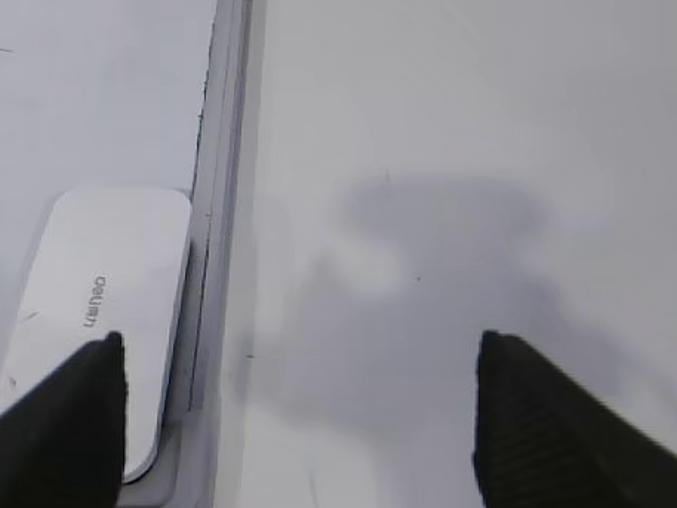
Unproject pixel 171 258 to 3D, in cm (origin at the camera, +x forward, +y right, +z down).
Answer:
(30.6, -7.1, 0.2)

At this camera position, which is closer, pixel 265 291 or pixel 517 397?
pixel 517 397

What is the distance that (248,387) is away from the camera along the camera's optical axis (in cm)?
32.4

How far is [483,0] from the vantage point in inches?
18.61

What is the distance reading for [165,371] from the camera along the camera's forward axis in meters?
0.280

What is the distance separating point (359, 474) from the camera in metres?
0.307

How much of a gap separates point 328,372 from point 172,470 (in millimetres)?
82

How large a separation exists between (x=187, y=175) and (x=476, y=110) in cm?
17.1

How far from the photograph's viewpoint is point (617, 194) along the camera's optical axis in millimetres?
394

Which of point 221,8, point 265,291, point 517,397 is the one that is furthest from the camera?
point 221,8

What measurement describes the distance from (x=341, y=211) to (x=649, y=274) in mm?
155

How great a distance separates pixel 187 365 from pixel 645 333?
0.212m

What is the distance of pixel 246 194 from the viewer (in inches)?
14.96

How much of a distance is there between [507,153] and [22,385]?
0.271 meters

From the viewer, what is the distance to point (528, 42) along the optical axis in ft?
1.490

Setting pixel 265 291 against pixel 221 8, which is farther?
pixel 221 8

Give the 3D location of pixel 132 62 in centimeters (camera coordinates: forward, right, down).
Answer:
(40.8, -11.7, -10.9)

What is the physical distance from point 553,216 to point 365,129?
0.367 ft

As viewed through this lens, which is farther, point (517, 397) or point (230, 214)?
point (230, 214)

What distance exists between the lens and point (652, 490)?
7.8 cm

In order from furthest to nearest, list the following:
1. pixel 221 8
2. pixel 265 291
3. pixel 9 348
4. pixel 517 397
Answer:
1. pixel 221 8
2. pixel 265 291
3. pixel 9 348
4. pixel 517 397

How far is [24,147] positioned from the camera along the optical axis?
372mm

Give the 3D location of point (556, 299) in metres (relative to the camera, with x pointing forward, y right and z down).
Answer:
(0.357, 0.105, 0.022)
